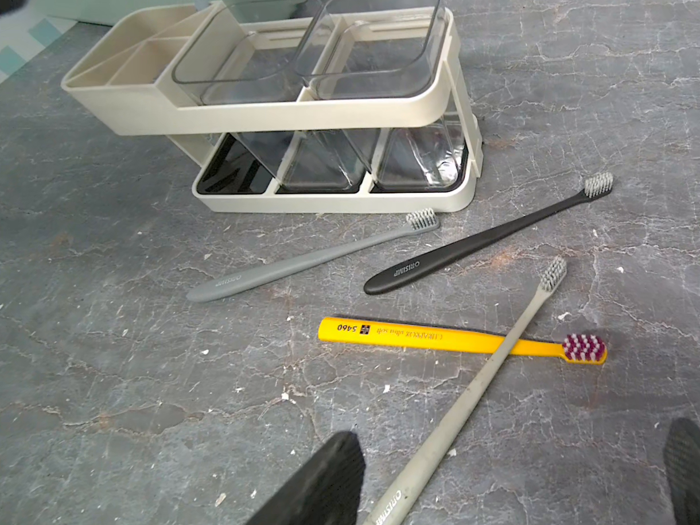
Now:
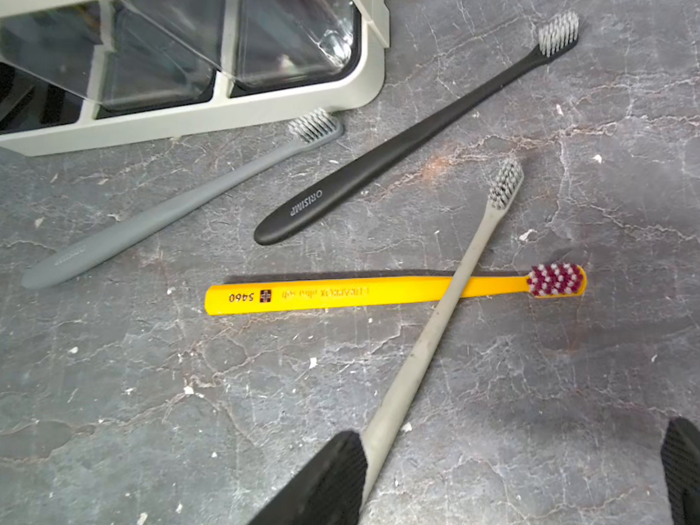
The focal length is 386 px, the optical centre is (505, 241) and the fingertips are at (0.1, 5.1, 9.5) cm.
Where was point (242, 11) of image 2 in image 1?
[389, 142]
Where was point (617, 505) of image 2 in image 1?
out of view
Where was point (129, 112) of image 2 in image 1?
[299, 192]
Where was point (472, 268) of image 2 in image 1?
[520, 333]
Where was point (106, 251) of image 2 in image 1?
[252, 282]
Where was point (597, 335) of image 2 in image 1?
[612, 399]
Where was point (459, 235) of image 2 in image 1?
[513, 309]
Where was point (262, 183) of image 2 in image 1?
[374, 253]
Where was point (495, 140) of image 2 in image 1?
[547, 246]
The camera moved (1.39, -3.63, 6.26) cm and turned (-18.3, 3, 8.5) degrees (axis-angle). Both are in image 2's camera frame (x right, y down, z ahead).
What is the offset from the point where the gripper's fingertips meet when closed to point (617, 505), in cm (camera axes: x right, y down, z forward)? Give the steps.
Match in image 1: out of view, so can't triangulate
Depth by eye ≈ 15.4 cm
Right of the camera ≈ 4.4 cm
Down from the camera ≈ 9.9 cm
Offset = (right, down, depth) - fingertips = (4.4, 9.9, 15.4) - (0.1, 5.1, 9.5) = (4.3, 4.8, 5.9) cm
Would the fingertips close on that exact spot? no
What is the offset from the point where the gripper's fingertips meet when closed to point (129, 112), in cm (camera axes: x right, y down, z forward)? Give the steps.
Match in image 1: (299, 192)
Lens distortion: small
With the camera's turn undone = (299, 192) rotated by (18.3, -3, -8.5) degrees = (237, 91)
Shift in x = 237 - 129 = 108 px
Pixels from centre = 237 - 505 = -268 px
Depth = (focal length * move right - pixels from centre * move ahead) / shift = (386 * 1.39 - (-268) * 6.26) / 108 = (536.54 - (-1677.68)) / 108 = 2214.22 / 108 = 20.5 cm
Right of the camera ≈ -20.1 cm
Down from the camera ≈ -6.4 cm
Offset = (right, down, depth) - fingertips = (-20.1, -6.4, 20.5) - (0.1, 5.1, 9.5) = (-20.2, -11.5, 11.0) cm
Would the fingertips close on that exact spot? no
